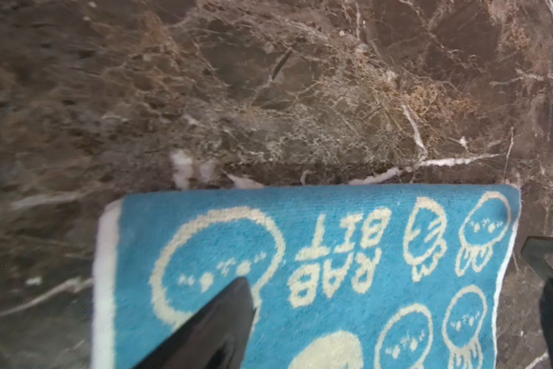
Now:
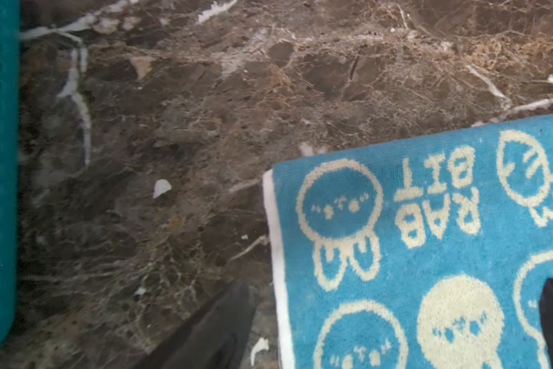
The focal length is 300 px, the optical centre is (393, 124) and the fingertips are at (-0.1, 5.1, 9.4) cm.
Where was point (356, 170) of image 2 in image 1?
[258, 224]
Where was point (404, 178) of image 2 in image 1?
[314, 237]
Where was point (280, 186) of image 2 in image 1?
[133, 240]
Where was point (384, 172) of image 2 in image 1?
[293, 229]
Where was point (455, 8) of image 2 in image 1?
[412, 36]
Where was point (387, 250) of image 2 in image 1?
[268, 312]
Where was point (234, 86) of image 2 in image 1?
[60, 24]
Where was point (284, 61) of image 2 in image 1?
[175, 16]
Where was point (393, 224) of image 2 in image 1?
[285, 284]
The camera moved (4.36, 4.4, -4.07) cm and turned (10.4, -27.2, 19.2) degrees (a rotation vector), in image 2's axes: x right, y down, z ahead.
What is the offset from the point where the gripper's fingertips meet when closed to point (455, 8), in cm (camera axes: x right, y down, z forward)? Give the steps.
Same point in image 1: (412, 36)
Lens distortion: small
Corrected for the turn = (412, 36) rotated by (-10.4, 27.2, -19.2) degrees = (539, 58)
Shift in x = 539 - 455 = 84 px
Pixels from centre = 539 - 393 = 146 px
Depth = (focal length * move right - pixels from centre * move ahead) / shift = (300 * 4.36 - 146 * (-4.07)) / 84 = (1308 - (-594.22)) / 84 = 1902.22 / 84 = 22.6 cm
Right of the camera: about 4.8 cm
Down from the camera: about -8.2 cm
Offset = (right, down, depth) - fingertips = (4.8, -8.2, 22.6) - (-0.1, 5.1, 9.4) = (4.9, -13.3, 13.2) cm
Would the fingertips close on that exact spot? no
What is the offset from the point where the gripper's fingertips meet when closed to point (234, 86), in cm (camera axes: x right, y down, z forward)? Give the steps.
Same point in image 1: (60, 24)
Lens distortion: small
Corrected for the turn = (60, 24) rotated by (-10.4, 27.2, -19.2) degrees = (278, 162)
Shift in y = 162 - 86 = 76 px
Pixels from centre = 162 - 124 = 38 px
Depth = (focal length * move down - pixels from centre * move ahead) / shift = (300 * 4.4 - 38 * (-4.07)) / 76 = (1320 - (-154.66)) / 76 = 1474.66 / 76 = 19.4 cm
Right of the camera: about -10.2 cm
Down from the camera: about -2.3 cm
Offset = (right, down, depth) - fingertips = (-10.2, -2.3, 19.4) - (-0.1, 5.1, 9.4) = (-10.1, -7.4, 10.0) cm
Would the fingertips close on that exact spot? no
